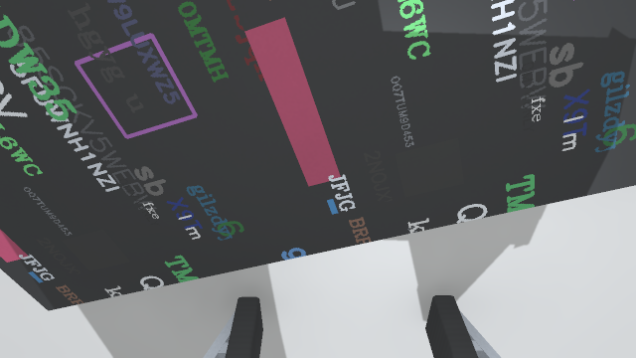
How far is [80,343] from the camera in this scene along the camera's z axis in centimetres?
15.0

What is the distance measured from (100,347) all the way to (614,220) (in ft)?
0.616

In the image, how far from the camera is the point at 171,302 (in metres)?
0.134

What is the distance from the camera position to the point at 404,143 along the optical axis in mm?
84

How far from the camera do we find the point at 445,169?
0.288 ft

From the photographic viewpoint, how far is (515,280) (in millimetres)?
122

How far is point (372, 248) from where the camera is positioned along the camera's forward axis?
0.379 feet

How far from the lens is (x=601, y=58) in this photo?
0.238ft

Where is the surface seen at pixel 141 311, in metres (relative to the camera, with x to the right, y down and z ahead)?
(-0.065, 0.049, 0.137)

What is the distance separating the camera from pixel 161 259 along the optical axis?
108 millimetres

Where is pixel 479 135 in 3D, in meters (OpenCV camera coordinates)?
(0.036, -0.010, 0.083)

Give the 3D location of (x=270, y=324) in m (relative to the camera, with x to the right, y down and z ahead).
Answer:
(-0.018, 0.054, 0.139)

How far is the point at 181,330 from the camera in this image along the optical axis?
0.143 meters
